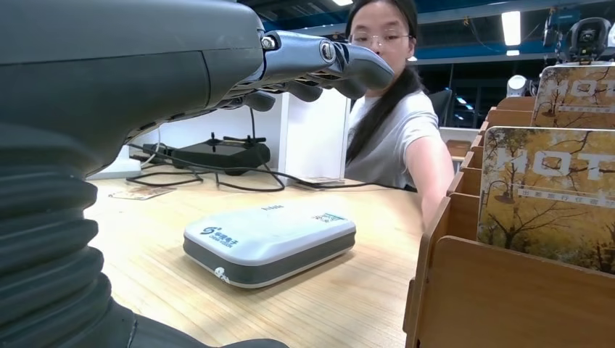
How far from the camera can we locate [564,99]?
0.163m

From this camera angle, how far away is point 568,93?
0.529 ft

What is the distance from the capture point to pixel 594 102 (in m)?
0.156

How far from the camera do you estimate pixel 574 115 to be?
163 millimetres

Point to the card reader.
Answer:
(269,241)

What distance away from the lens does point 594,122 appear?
0.523 feet
